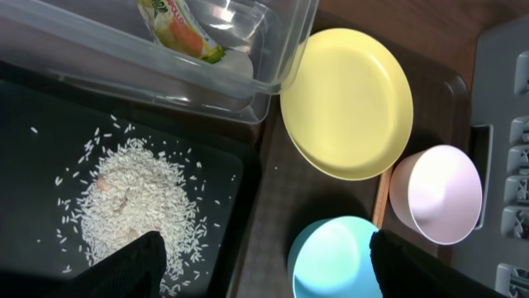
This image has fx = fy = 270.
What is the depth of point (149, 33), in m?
0.28
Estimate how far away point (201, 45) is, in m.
0.25
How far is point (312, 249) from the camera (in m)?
0.32
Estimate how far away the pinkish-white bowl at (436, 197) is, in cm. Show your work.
Physical span ≈ 11.8 cm
Edges: (396, 214), (479, 181)
Span in pixels = √((479 - 396)² + (214 - 181)²) = 89 px
Distance = focal length · physical span / span in pixels = 270 · 11.8 / 89 = 35.8 cm
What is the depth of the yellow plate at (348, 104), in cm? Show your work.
Physical span ≈ 17.7 cm
Edges: (319, 168), (380, 45)
Span in pixels = √((380 - 319)² + (168 - 45)²) = 137 px
Distance = focal length · physical span / span in pixels = 270 · 17.7 / 137 = 34.9 cm
